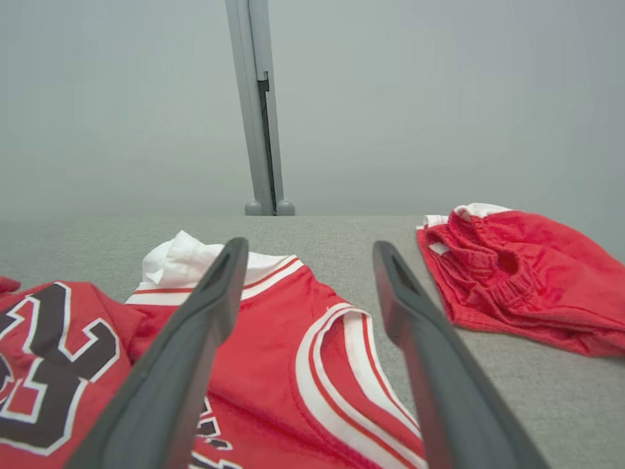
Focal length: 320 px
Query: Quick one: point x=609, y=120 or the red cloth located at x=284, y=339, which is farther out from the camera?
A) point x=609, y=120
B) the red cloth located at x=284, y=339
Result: A
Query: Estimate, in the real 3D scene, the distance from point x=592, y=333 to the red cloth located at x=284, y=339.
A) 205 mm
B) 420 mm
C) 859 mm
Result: A
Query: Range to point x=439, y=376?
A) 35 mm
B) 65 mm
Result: B
